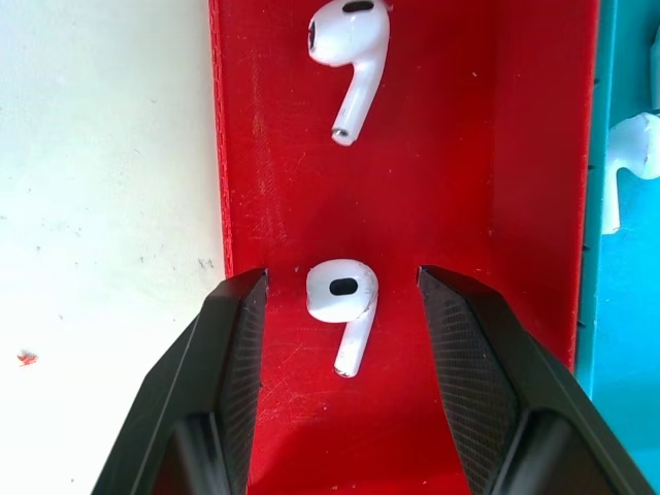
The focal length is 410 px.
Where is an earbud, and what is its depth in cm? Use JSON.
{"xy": [342, 286], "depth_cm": 11.2}
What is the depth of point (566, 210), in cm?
9.0
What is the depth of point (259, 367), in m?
0.082
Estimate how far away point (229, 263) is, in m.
0.119
